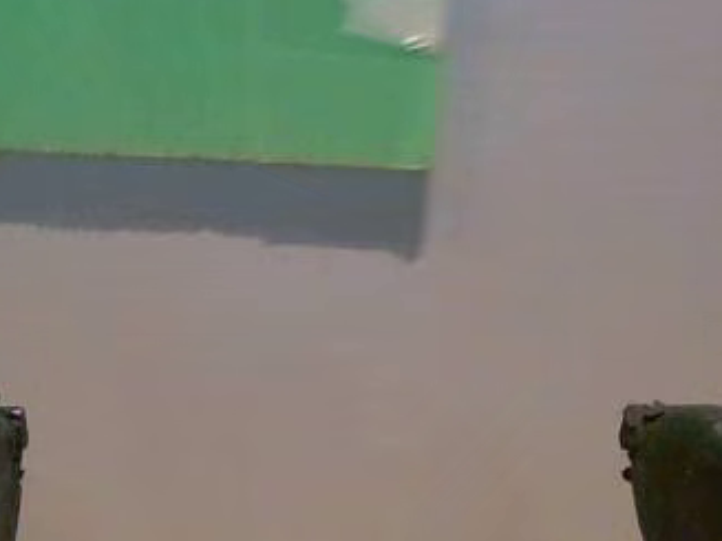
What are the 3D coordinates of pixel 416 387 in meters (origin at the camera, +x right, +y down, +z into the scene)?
(0.027, 0.062, 0.471)

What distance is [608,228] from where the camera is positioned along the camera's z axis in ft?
1.348

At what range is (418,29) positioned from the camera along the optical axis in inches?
14.58

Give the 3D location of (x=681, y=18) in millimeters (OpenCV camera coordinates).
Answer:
(120, -95, 363)

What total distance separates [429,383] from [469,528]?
0.107 meters

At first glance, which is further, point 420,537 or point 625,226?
point 420,537

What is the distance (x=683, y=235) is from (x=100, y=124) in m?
0.265

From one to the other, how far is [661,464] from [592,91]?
0.306 m

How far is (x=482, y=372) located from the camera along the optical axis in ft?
1.507

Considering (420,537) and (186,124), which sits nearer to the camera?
(186,124)

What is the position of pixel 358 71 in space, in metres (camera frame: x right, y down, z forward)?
(-0.002, -0.082, 0.380)

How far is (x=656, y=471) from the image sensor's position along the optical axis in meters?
0.096

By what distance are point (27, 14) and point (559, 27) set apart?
22.5 cm

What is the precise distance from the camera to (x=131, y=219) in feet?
1.454

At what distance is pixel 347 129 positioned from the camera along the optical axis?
393 mm

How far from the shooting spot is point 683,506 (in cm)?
9.1

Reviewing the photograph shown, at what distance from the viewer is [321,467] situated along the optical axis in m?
0.514

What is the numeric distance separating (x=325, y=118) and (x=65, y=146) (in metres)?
0.129

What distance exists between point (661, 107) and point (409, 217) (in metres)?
0.113

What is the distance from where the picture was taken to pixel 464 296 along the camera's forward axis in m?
0.438
